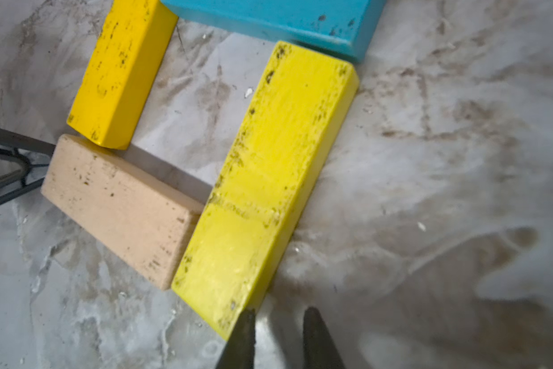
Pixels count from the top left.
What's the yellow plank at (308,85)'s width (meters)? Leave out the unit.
0.030

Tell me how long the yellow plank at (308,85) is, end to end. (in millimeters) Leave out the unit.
88

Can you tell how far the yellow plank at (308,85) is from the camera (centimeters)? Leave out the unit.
9.4

